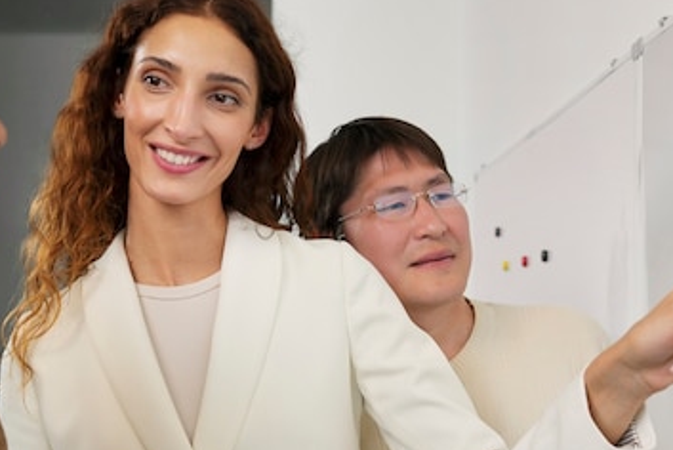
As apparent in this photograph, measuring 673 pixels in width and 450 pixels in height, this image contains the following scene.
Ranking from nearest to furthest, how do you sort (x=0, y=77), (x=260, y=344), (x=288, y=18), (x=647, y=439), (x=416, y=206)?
(x=647, y=439), (x=260, y=344), (x=416, y=206), (x=288, y=18), (x=0, y=77)

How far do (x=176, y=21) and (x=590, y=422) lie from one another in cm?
75

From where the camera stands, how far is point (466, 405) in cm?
116

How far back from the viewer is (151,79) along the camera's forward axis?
4.27 ft

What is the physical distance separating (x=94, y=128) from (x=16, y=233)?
4.17m

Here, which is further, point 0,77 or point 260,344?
point 0,77

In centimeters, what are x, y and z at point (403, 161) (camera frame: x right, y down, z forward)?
(11, -10, 153)

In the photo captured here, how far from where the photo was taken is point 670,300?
0.93 metres

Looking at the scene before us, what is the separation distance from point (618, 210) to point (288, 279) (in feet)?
2.00

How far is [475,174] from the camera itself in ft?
9.58

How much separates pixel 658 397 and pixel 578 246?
0.44m

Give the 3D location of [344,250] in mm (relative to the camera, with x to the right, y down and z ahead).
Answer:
(10, 35, 1284)

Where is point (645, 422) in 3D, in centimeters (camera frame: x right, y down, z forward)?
(33, 21, 100)

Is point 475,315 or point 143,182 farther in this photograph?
point 475,315

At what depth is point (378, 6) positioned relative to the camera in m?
3.18

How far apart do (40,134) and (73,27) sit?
616mm

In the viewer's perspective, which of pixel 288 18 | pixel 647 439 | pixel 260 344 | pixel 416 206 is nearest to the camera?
pixel 647 439

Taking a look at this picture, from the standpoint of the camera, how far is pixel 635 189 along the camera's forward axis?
149cm

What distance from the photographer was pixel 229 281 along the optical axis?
4.09 ft

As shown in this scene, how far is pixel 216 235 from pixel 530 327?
53cm

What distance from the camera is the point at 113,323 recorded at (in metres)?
1.23

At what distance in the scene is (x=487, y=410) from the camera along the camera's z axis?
145cm

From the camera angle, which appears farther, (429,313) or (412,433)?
(429,313)
